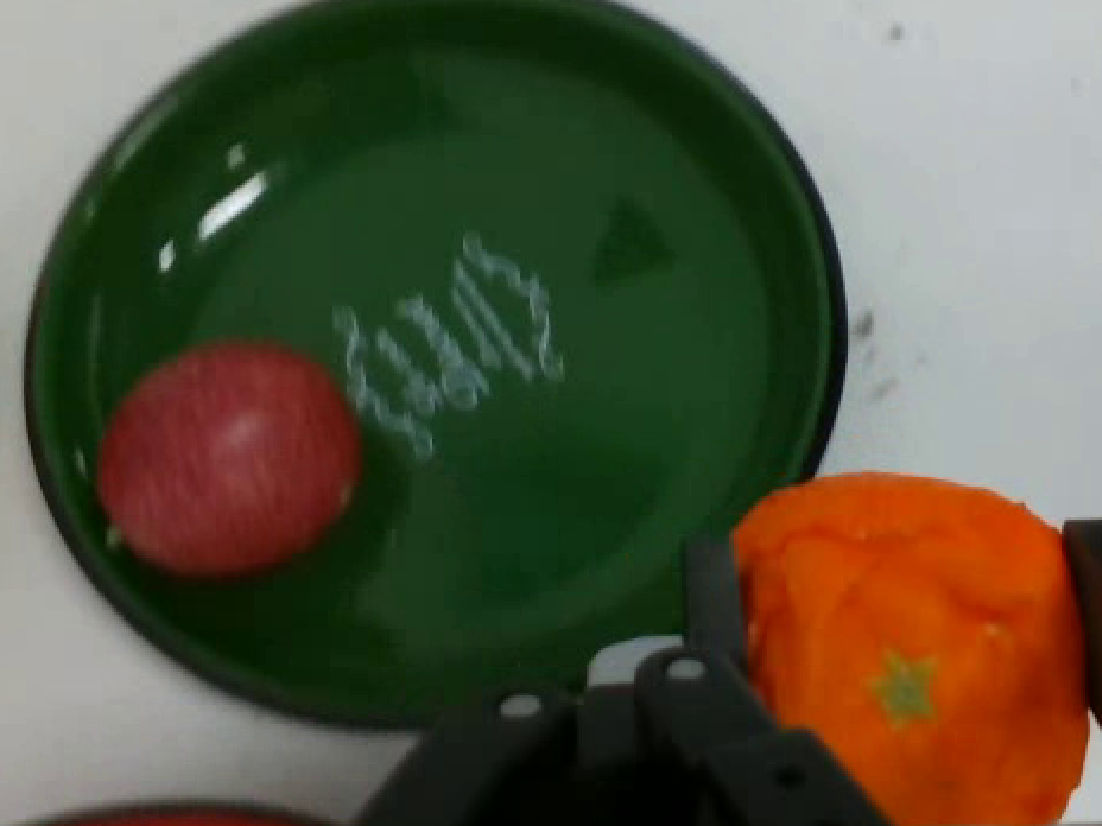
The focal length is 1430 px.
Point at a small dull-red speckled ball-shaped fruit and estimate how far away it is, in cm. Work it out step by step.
Pixel: (229, 456)
Edges: (228, 342), (228, 577)
Size in pixels = 577 − 342 = 235 px
Actual size ≈ 6.0 cm
Depth = focal length × actual size / size in pixels = 1430 × 6.0 / 235 = 36.5 cm
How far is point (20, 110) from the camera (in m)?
0.46
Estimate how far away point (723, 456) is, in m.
0.40
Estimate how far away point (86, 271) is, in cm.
40.7
